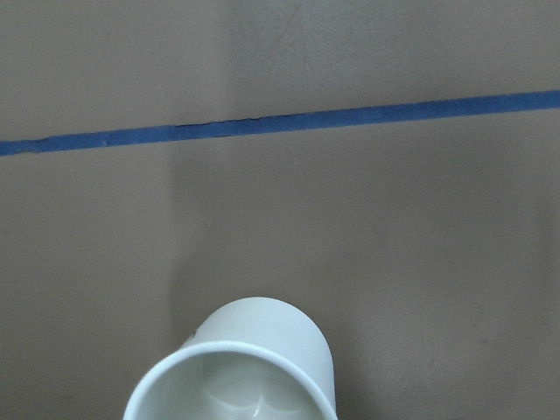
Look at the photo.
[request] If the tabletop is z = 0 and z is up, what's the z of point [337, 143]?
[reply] It's 0.0 centimeters up.
